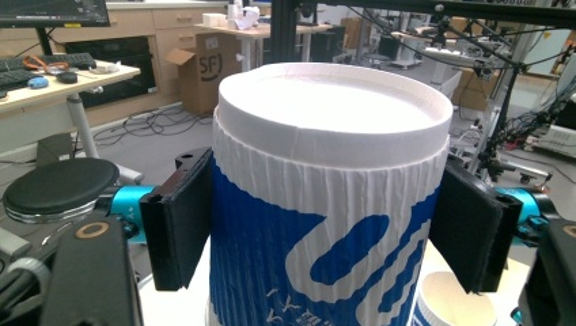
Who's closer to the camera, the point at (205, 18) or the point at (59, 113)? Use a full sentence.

Of the point at (205, 18) and the point at (59, 113), nearest the camera position is the point at (59, 113).

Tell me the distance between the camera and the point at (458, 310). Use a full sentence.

The camera is separated from the point at (458, 310) by 0.33 meters.

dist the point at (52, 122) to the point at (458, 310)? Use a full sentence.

The vector from the point at (52, 122) to the point at (458, 310) has a length of 1.87 meters.

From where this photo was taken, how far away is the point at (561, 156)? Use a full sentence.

The point at (561, 156) sits 2.20 meters from the camera.

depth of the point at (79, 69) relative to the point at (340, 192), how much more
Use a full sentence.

The point at (79, 69) is farther from the camera than the point at (340, 192) by 1.23 meters.

